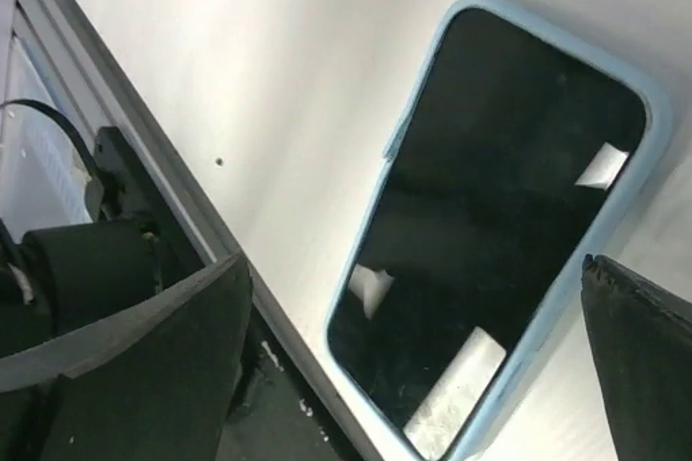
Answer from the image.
Along the gripper's pointing direction, the phone at pixel (529, 144) lies ahead of the fingertips by 3.6 centimetres.
The TCP must translate sideways to align with the phone at pixel (529, 144), by 3.2 centimetres right.
